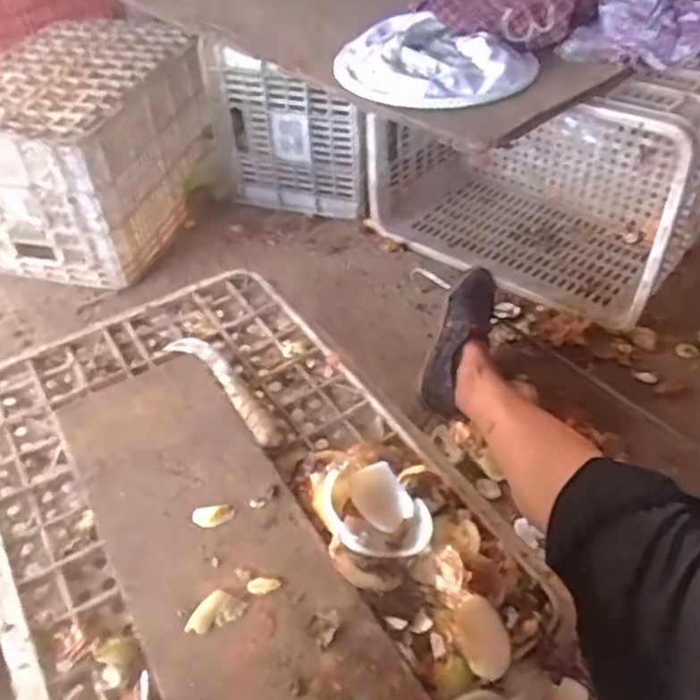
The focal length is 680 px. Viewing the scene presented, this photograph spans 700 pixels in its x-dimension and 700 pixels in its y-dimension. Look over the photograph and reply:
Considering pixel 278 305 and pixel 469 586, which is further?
pixel 278 305

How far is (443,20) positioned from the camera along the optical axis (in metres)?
0.948

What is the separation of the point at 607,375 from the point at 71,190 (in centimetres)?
85.0

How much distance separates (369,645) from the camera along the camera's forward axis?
0.425m

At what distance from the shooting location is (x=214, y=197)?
126.0cm

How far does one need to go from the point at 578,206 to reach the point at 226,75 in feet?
2.169

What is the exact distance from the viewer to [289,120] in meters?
1.152

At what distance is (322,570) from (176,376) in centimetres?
24.7

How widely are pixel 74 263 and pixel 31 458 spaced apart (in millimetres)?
636

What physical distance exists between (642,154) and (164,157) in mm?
817

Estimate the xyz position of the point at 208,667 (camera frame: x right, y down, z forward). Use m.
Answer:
(-0.089, 0.200, 0.423)

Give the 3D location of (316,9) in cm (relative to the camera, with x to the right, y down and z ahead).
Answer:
(-5.5, -55.4, 110.7)

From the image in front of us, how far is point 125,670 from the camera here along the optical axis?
1.424 feet

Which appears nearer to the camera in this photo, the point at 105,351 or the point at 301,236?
the point at 105,351

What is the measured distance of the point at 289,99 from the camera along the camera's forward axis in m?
1.123

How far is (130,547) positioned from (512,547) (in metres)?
0.279

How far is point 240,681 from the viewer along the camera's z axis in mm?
414

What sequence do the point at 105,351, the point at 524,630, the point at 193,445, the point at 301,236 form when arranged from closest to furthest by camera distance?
the point at 524,630
the point at 193,445
the point at 105,351
the point at 301,236

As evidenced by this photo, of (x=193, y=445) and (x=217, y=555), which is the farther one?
(x=193, y=445)

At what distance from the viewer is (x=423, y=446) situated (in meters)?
0.560

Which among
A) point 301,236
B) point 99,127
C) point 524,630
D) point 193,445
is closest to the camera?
point 524,630

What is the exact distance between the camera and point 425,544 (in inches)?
18.56

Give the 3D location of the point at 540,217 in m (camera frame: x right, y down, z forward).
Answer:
(0.343, -0.238, 1.217)
